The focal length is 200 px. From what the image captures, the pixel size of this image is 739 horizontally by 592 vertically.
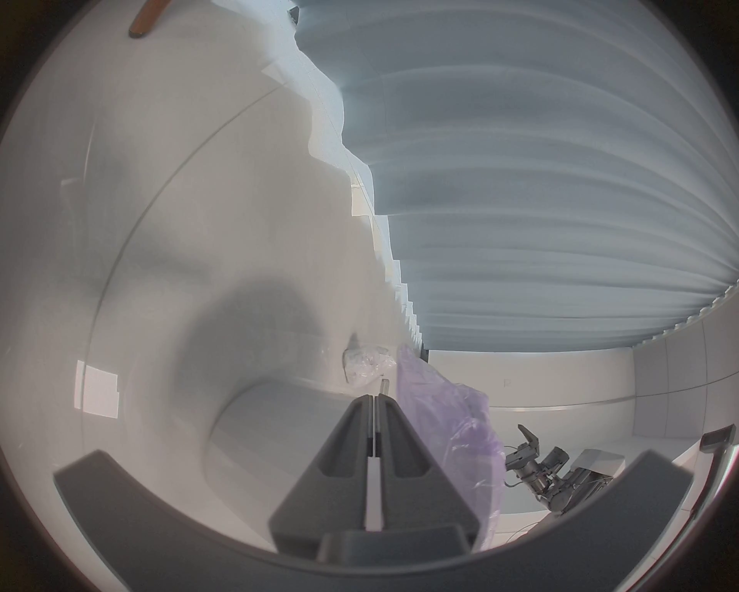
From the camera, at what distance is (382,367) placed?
449mm

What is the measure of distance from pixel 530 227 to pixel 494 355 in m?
1.770

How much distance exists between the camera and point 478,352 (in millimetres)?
1874

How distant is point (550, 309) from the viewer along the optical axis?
82.3 cm

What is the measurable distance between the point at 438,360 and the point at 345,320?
1.833m

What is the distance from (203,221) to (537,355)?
2.504 metres

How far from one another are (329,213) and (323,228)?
0.039 meters

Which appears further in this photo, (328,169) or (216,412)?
(328,169)

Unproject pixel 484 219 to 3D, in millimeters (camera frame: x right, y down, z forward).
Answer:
(341, -232, 523)

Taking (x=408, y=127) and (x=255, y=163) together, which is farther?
(x=408, y=127)

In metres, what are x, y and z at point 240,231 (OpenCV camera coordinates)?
(-0.143, -0.073, 0.192)

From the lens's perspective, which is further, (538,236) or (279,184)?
(538,236)

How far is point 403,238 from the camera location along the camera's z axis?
2.066 ft

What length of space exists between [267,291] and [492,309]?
1062mm

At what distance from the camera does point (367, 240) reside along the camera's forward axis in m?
0.570

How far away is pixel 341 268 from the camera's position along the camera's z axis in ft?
1.404

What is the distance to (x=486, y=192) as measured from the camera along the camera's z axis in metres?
0.390

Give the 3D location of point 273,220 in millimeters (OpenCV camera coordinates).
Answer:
(-127, -100, 237)

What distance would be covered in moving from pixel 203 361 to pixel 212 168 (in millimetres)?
191

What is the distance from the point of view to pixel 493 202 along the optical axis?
0.395 metres

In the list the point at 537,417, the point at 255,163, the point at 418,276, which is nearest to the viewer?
the point at 255,163

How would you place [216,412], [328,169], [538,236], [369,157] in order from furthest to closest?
1. [538,236]
2. [369,157]
3. [328,169]
4. [216,412]

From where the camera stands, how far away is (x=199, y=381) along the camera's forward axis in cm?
14.6
